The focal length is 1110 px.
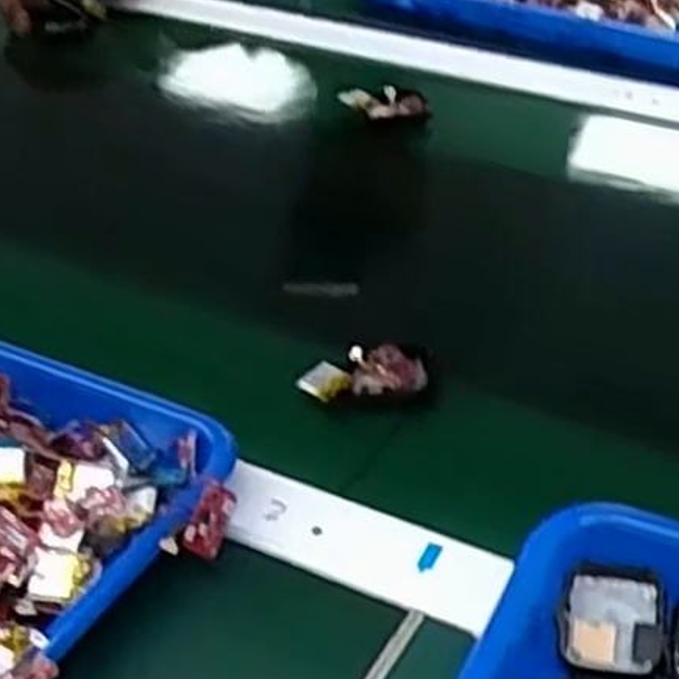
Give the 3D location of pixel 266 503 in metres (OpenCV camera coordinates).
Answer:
(-0.031, 0.071, 0.481)

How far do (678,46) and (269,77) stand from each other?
0.91 meters

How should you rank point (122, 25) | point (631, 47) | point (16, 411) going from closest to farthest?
1. point (16, 411)
2. point (631, 47)
3. point (122, 25)

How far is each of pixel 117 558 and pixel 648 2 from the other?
0.63 metres

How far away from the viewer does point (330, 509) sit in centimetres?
48.4

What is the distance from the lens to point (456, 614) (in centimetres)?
43.5

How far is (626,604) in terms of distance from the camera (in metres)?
0.39

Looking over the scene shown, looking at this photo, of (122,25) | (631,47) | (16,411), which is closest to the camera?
(16,411)

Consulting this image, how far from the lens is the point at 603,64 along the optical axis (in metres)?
0.85

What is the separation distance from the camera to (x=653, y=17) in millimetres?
843

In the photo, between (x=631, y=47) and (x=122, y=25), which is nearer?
(x=631, y=47)

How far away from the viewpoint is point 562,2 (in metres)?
0.87

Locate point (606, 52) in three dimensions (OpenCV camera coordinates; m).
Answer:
(0.201, -0.213, 0.844)

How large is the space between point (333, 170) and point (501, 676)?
3.669ft

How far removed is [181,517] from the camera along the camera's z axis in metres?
0.45

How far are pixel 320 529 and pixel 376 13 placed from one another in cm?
55.5

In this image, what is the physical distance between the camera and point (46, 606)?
0.42 meters

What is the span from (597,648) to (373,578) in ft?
0.33

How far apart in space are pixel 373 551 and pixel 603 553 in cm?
10.6

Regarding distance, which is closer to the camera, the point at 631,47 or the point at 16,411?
the point at 16,411

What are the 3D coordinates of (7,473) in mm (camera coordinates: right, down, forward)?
(-135, 56, 466)

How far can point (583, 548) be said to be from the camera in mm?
389
